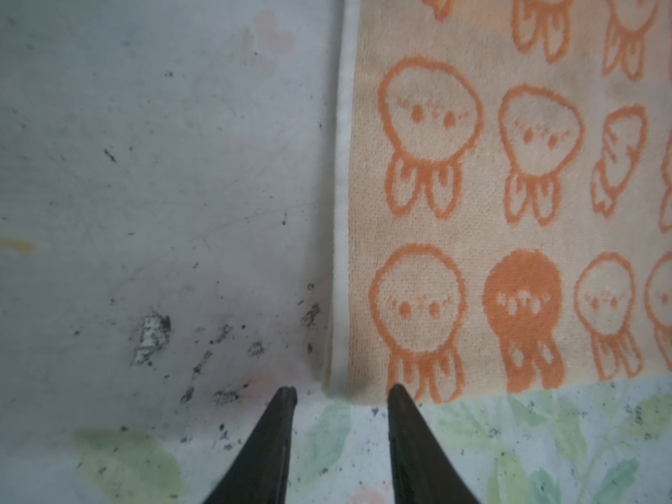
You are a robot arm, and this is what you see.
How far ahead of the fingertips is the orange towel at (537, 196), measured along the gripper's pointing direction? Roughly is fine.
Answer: 0.07 m
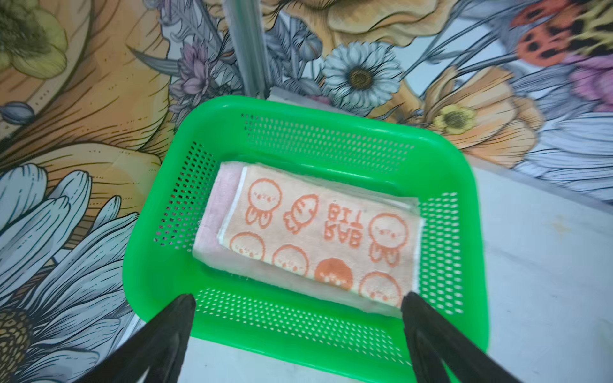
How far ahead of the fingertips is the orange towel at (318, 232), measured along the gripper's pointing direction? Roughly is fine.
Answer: 0.18 m
